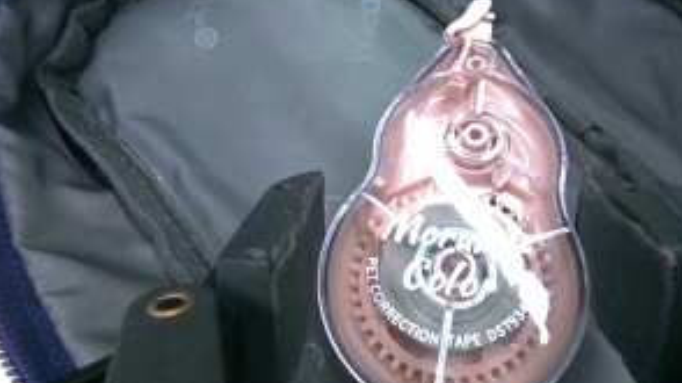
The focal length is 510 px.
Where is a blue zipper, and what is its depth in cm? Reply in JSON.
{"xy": [19, 330], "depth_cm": 8.4}
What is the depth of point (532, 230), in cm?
8.1
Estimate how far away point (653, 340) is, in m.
0.070
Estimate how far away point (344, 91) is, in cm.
14.2
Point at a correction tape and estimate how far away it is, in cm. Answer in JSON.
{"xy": [453, 293], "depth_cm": 7.5}
